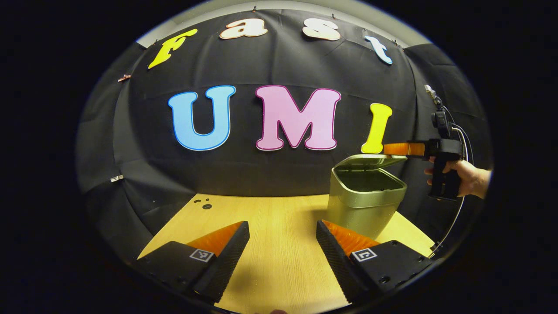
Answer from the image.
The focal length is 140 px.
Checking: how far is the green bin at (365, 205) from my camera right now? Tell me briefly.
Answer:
Close to 0.272 metres.
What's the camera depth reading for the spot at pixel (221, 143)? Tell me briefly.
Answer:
Estimated at 0.556 metres.
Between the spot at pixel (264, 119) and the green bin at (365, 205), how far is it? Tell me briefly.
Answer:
0.485 metres
